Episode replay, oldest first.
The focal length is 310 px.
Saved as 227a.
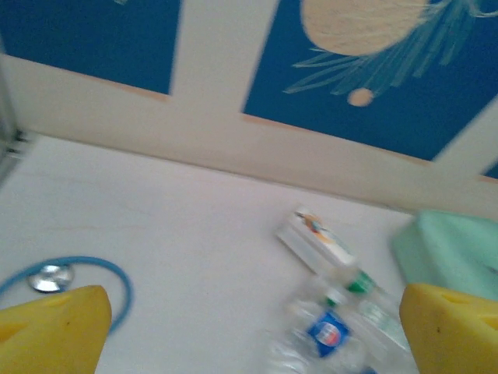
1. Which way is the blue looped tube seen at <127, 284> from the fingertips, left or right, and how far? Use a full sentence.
The left-right offset of the blue looped tube seen at <127, 284> with respect to the end effector is 0.17 m to the left.
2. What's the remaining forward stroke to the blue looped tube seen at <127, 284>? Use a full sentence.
Moving straight along its axis, the tool tip reaches the level of the blue looped tube seen at <127, 284> after 0.24 m.
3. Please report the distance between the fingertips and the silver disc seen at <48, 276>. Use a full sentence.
The silver disc seen at <48, 276> sits 0.40 m from the gripper's fingertips.
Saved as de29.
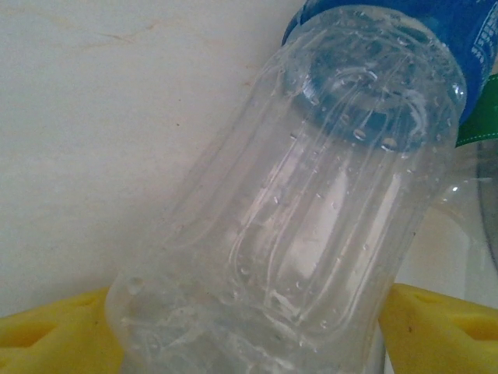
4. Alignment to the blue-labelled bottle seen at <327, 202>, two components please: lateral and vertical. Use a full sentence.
For the TCP to aim directly at the blue-labelled bottle seen at <327, 202>, the required in-plane correction is 0.03 m to the right and 0.02 m up.
